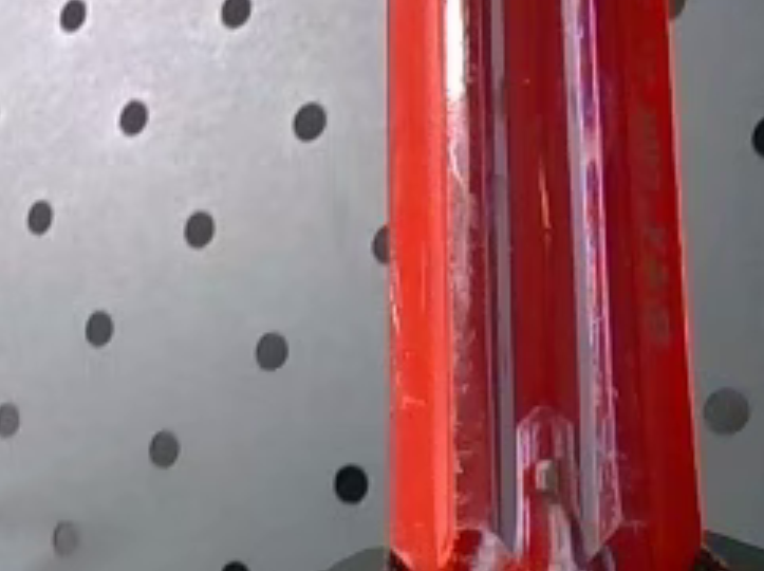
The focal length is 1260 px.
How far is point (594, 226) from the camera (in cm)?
10.0
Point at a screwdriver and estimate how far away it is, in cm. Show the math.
Pixel: (543, 407)
Endpoints: (391, 513), (698, 510)
Size in the image = √((698 − 391)² + (513 − 510)²) = 307 px
Physical size ≈ 2.5 cm
Distance = focal length × physical size / size in the image = 1260 × 2.5 / 307 = 10.3 cm
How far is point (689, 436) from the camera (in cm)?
10.2
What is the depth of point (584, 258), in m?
0.099
